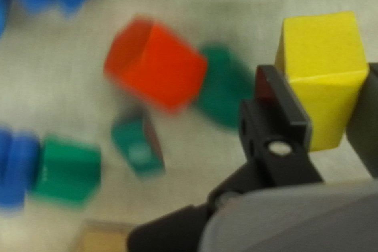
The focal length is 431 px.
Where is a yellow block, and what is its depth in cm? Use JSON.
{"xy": [323, 59], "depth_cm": 14.8}
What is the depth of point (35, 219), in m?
0.372
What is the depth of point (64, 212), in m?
0.368
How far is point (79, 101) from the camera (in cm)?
26.7
